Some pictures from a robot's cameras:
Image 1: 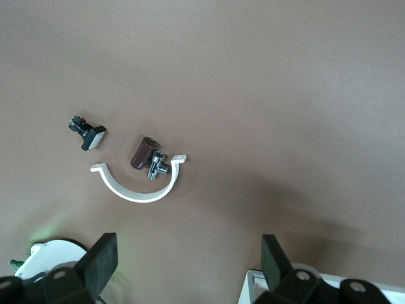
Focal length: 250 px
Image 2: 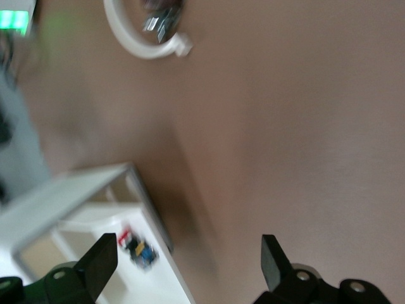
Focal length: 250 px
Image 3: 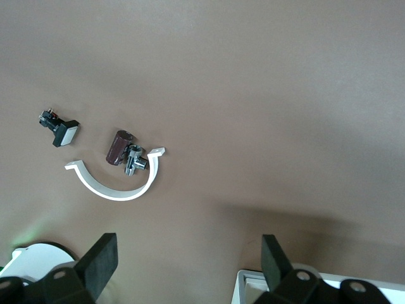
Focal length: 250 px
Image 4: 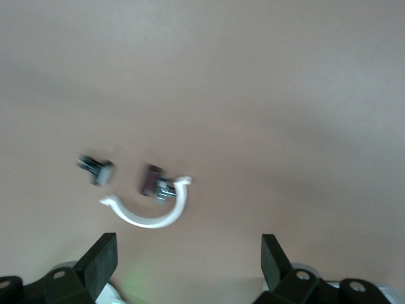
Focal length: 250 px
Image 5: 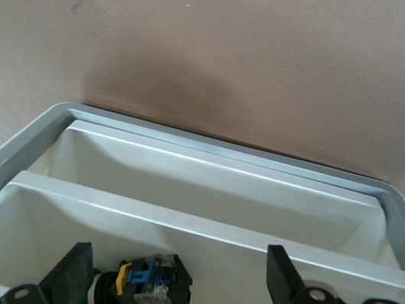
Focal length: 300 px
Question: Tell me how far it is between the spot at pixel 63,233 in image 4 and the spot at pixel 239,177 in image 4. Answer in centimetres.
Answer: 44.7 centimeters

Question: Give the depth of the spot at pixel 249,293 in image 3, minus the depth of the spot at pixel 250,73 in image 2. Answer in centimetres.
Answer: 16.0 centimeters

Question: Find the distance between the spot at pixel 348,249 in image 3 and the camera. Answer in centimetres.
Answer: 49.9 centimeters

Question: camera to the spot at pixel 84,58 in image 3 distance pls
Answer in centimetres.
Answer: 40.3 centimeters

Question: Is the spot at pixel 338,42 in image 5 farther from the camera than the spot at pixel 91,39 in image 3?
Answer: no

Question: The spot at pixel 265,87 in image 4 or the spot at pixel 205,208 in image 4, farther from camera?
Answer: the spot at pixel 205,208 in image 4

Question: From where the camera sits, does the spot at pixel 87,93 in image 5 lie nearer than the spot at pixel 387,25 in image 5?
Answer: no

